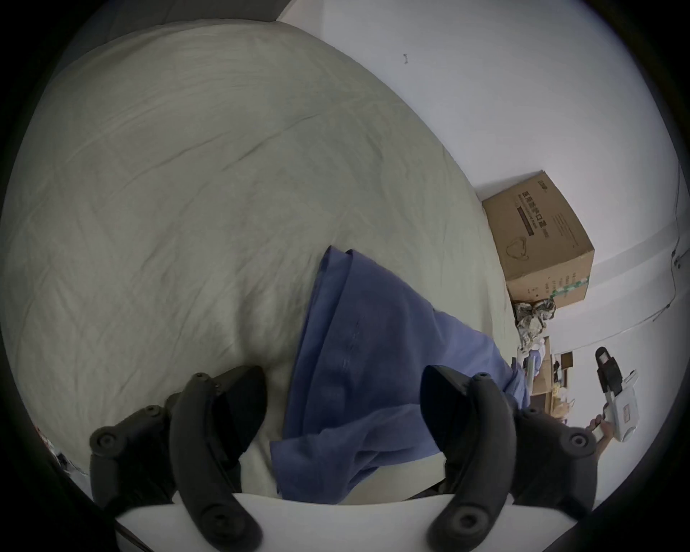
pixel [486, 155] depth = 797 mm.
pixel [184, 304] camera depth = 83 mm.
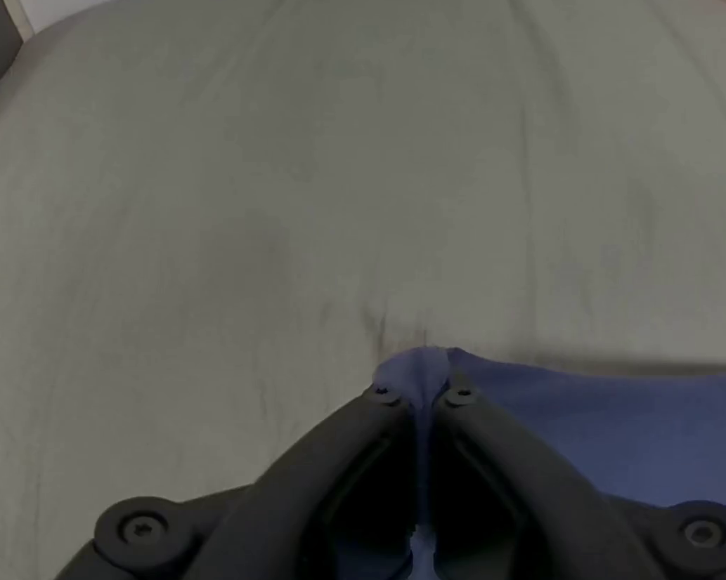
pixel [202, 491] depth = 178 mm.
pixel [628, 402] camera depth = 156 mm.
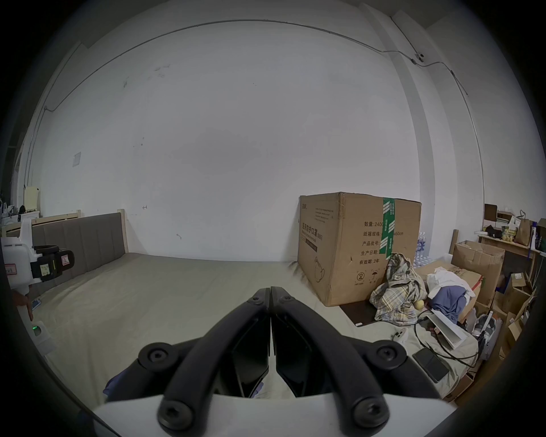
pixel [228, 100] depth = 1030 mm.
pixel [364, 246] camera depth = 605 mm.
